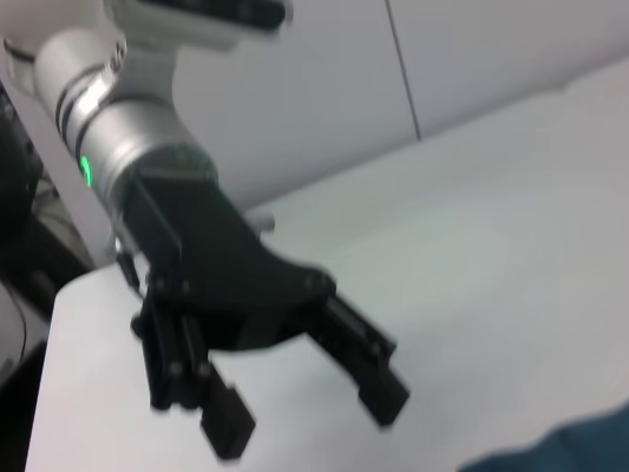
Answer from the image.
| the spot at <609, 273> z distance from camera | 0.490 metres |
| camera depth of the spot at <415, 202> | 0.679 metres |
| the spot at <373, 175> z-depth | 0.769 metres |
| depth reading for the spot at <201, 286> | 0.292 metres |
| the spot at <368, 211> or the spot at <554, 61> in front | the spot at <368, 211> |
